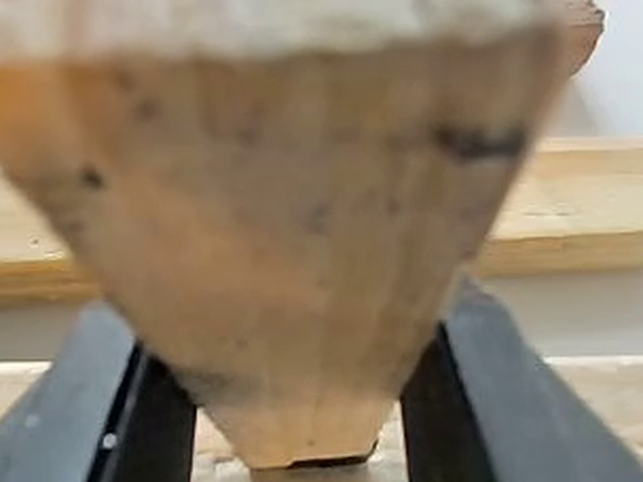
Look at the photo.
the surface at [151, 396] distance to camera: 3 inches.
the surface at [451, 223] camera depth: 2 inches.
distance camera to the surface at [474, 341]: 3 inches.
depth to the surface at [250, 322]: 2 inches.
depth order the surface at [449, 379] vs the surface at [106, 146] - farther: The surface at [449, 379].
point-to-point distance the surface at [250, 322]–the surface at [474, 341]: 1 inch.
